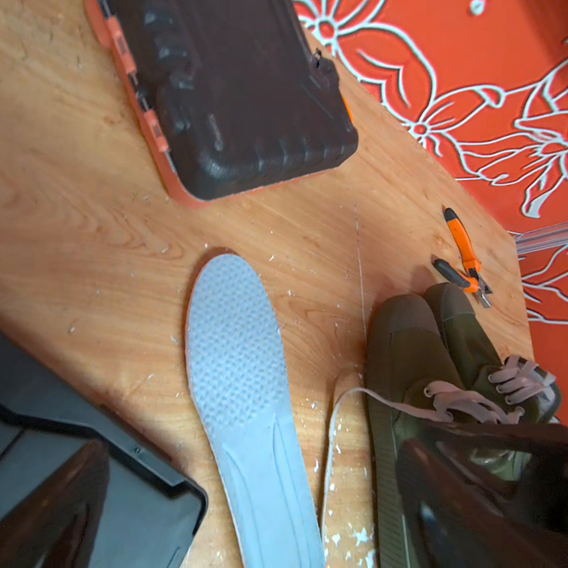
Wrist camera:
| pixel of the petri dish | Not in view. |
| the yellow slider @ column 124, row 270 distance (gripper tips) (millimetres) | Not in view. |
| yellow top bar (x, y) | Not in this picture. |
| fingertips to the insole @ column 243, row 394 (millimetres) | 135 |
